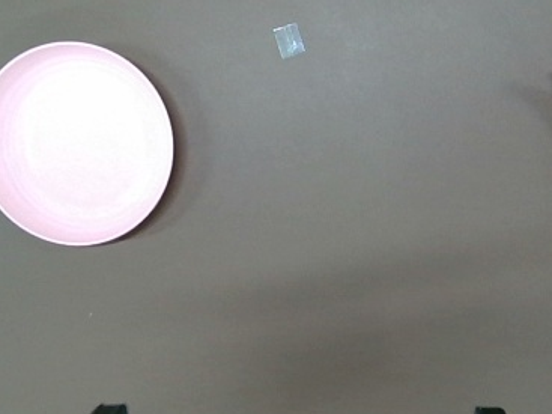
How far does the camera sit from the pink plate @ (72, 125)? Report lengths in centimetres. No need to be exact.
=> 58 centimetres.
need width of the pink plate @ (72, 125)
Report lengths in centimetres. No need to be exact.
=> 20 centimetres.
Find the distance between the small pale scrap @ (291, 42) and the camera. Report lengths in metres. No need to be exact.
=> 0.57 metres.
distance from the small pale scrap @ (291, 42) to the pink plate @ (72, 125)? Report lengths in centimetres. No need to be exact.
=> 23 centimetres.
